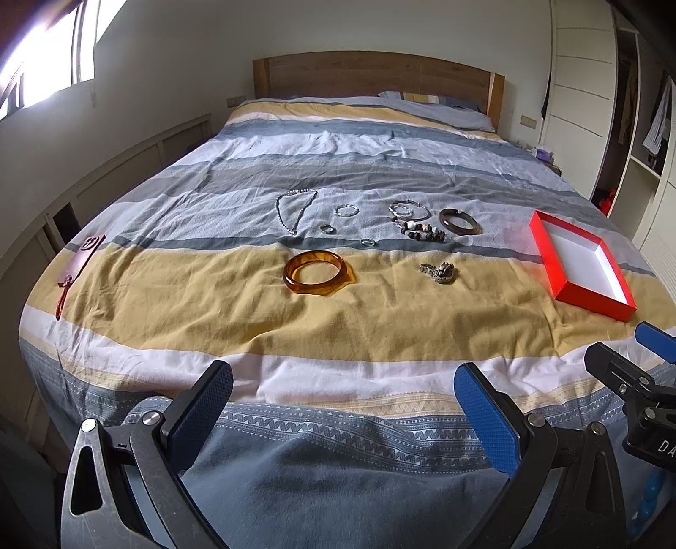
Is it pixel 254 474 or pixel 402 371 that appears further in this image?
pixel 402 371

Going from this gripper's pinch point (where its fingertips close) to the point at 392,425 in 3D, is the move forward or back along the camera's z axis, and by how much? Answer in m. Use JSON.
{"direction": "forward", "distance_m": 0.041}

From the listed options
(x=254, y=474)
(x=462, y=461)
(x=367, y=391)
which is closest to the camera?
(x=254, y=474)

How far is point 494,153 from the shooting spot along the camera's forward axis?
876 mm

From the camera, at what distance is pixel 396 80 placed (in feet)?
4.50

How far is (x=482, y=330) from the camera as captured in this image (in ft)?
0.81

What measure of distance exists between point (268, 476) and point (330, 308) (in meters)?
0.17

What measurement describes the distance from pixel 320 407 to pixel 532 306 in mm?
288

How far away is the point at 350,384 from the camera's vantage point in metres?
0.21

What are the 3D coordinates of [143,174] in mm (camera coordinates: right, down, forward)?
(-1195, -680, 1102)

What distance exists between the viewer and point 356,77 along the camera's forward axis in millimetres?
1381

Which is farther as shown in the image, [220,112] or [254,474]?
[220,112]

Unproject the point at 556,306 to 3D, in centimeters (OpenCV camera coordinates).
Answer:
(30.1, 2.6, 27.8)

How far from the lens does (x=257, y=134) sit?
3.126 feet

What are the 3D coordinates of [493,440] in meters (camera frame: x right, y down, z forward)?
(0.051, 0.052, 0.066)

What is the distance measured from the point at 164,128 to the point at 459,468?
2003 millimetres

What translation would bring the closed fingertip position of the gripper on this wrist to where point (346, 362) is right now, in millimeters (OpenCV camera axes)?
(3, 33, 99)

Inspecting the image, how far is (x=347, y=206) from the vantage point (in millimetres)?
436

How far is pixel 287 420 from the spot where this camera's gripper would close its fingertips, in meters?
0.08

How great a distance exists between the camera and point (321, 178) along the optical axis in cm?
53.0

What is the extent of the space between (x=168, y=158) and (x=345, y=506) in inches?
76.59

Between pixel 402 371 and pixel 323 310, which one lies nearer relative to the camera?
pixel 402 371

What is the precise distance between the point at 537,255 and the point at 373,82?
1.74 meters

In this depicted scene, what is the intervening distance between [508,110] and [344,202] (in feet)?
6.81

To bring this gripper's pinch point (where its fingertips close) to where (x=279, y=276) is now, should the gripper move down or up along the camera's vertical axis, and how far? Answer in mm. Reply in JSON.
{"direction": "up", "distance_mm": 48}

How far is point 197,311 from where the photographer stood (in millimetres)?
268

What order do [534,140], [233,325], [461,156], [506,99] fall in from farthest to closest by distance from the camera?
[534,140] > [506,99] > [461,156] > [233,325]
